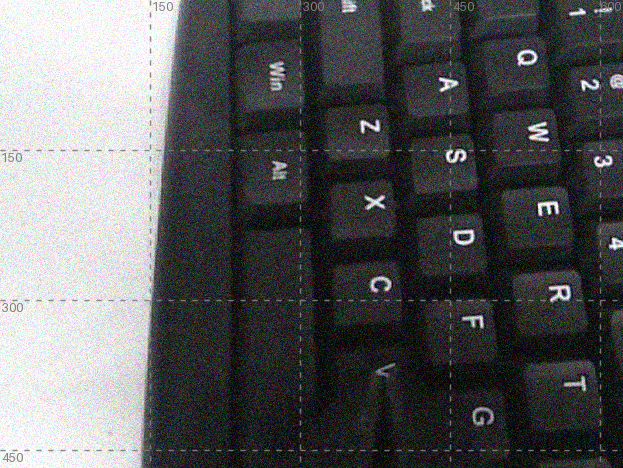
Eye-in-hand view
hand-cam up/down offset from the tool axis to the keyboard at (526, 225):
1.4 inches up
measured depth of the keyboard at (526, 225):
5.3 inches
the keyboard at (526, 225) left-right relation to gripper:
right
